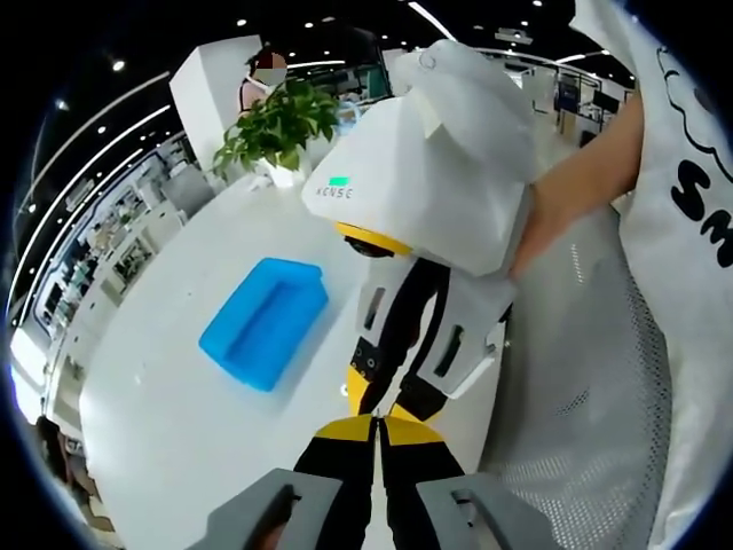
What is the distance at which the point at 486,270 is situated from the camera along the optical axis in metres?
0.076

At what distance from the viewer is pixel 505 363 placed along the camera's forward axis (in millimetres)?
235

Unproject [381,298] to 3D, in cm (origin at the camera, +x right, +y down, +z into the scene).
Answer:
(0.0, 0.0, 14.1)

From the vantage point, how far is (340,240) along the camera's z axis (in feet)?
1.365

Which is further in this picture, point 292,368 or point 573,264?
point 573,264

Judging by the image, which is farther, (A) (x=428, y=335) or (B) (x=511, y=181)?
(A) (x=428, y=335)

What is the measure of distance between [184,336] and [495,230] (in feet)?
1.623

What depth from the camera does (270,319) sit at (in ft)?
1.061

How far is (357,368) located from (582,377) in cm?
25.5

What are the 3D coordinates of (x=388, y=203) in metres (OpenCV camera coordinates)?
(0.002, -0.023, 0.056)

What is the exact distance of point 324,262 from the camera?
0.384 meters

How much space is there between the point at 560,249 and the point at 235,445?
55.7 centimetres

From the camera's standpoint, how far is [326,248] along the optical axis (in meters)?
0.410

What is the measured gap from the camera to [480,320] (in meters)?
0.102

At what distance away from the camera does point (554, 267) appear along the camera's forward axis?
0.302m

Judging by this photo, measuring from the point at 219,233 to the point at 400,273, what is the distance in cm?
67.9

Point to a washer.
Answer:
(343, 390)

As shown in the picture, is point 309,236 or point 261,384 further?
point 309,236
